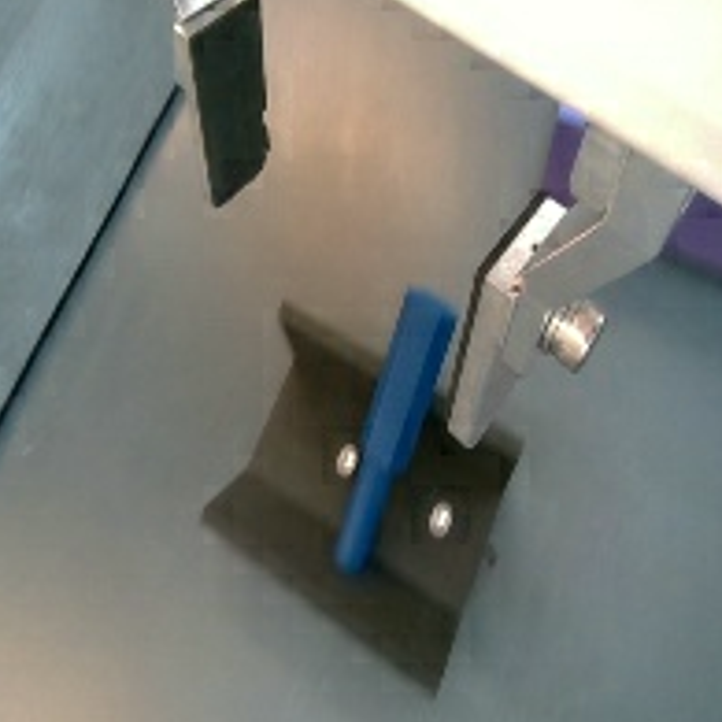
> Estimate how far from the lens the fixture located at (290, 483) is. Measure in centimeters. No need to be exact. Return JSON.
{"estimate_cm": 29}
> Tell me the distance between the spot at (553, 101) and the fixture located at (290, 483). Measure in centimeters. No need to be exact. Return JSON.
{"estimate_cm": 23}
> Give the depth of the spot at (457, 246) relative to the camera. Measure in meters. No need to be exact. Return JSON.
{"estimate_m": 0.33}
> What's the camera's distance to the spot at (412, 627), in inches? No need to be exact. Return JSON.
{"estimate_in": 10}
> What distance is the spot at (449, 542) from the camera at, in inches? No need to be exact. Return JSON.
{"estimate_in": 11}
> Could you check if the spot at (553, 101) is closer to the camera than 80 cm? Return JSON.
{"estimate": true}
